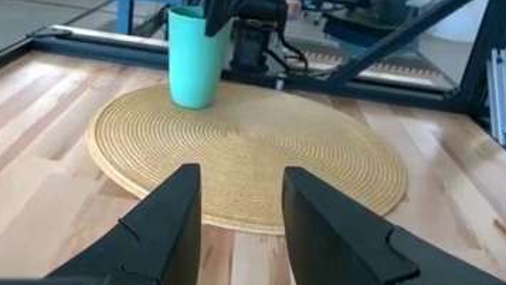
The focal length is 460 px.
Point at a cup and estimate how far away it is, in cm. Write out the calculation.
Location: (197, 51)
Endpoints: (200, 6), (200, 108)
Size in the image = 108 - 6 = 102 px
True size ≈ 14.4 cm
Distance = focal length * true size / size in the image = 460 * 14.4 / 102 = 64.9 cm
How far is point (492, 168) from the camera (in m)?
0.616
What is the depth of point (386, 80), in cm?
87.5
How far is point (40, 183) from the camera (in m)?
0.454
